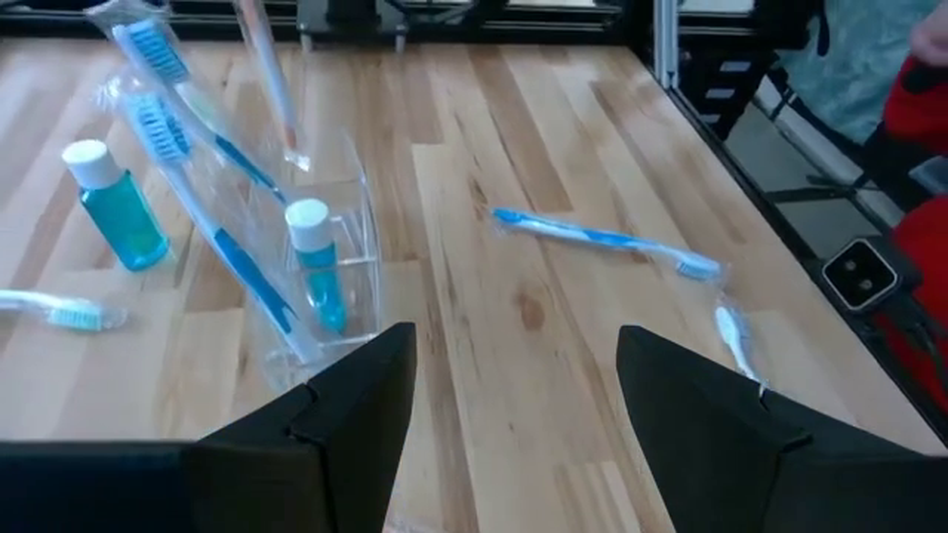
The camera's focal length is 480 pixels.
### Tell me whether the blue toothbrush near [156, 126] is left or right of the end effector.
left

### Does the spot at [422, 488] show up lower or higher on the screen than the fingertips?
lower

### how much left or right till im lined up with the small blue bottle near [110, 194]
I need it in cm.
23.6 centimeters left

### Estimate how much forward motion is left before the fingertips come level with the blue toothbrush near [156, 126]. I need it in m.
0.111 meters

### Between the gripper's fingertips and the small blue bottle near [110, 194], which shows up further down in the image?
the gripper's fingertips

